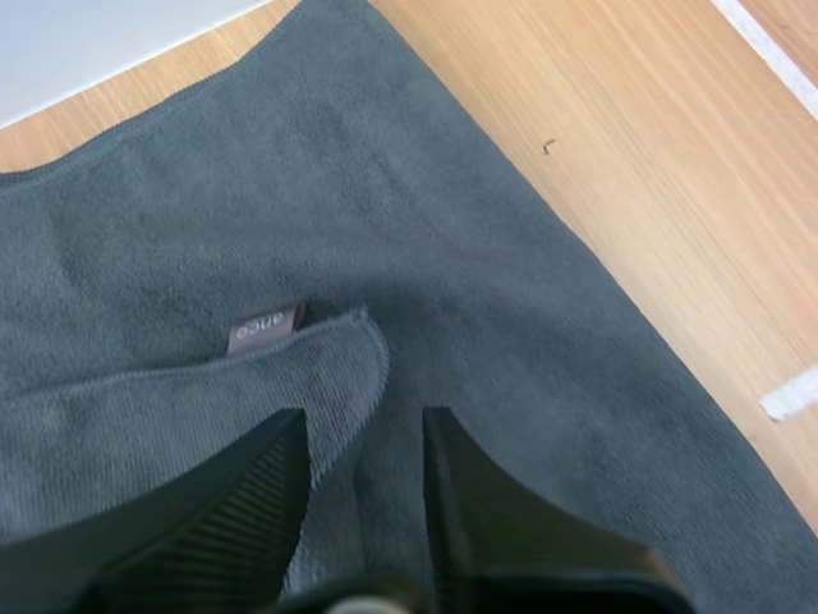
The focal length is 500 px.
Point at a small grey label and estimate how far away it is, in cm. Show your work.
Position in the image: (257, 331)
Edges: (229, 342), (301, 317)
Apparent size = √((301 − 229)² + (342 − 317)²) = 76 px
Physical size ≈ 3.4 cm
Depth = focal length × physical size / apparent size = 500 × 3.4 / 76 = 22.4 cm
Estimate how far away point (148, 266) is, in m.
0.22
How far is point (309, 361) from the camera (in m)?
0.21
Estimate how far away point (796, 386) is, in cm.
21.4
